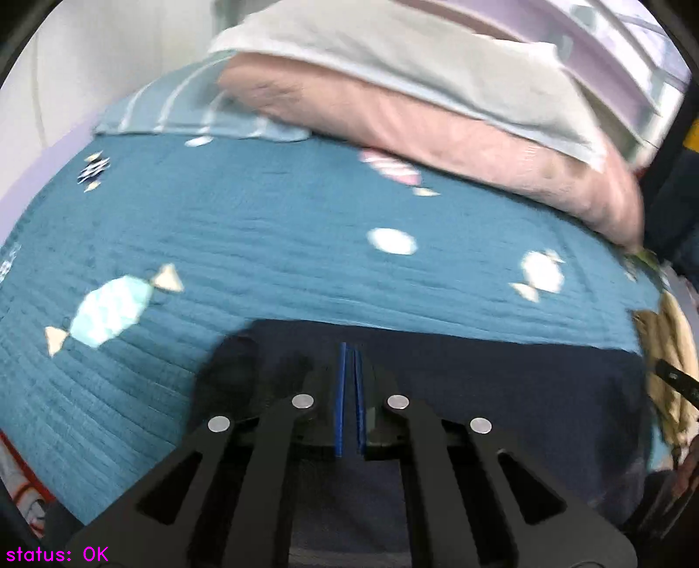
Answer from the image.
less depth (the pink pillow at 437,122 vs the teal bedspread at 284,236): the teal bedspread
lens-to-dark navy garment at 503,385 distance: 0.173 m
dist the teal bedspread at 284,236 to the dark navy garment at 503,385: 0.223 m
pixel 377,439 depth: 0.068 m
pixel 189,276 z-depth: 0.188 m
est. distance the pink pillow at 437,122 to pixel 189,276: 0.369 m
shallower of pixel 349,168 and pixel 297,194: pixel 297,194
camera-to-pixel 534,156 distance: 0.323 m
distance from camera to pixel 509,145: 0.326 m
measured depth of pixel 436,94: 0.303 m
